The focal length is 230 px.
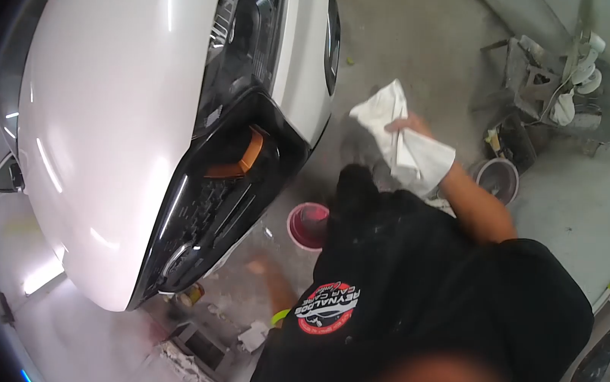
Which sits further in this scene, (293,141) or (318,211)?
(318,211)

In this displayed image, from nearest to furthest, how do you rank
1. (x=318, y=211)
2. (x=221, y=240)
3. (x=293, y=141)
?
1. (x=293, y=141)
2. (x=221, y=240)
3. (x=318, y=211)

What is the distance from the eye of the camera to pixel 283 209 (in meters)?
1.582

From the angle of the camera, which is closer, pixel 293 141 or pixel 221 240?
pixel 293 141

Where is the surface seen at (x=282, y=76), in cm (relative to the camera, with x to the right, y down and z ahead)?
(-5.0, -22.6, 42.4)

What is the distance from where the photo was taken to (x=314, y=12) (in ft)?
1.430

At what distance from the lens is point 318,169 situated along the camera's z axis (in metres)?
1.399

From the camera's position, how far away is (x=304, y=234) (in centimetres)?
134.5

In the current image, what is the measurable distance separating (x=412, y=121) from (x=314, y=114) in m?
0.255

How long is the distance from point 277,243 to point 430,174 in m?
1.427

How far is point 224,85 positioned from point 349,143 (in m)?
1.007

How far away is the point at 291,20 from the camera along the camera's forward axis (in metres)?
0.374

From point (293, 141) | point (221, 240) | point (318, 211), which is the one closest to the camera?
point (293, 141)

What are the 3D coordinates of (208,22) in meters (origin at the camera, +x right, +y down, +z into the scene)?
(-0.145, -0.234, 0.245)

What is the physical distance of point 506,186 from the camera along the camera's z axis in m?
0.884

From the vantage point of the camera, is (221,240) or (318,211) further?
(318,211)

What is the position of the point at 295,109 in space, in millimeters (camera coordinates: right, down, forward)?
(-26, -186, 511)

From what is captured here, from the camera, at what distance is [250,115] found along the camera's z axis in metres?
0.421

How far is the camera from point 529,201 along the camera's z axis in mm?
740

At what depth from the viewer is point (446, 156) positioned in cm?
34.9

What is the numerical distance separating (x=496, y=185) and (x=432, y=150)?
3.214 feet

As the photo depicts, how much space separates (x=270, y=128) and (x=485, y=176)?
1.120 metres

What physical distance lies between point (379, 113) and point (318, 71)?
0.203m
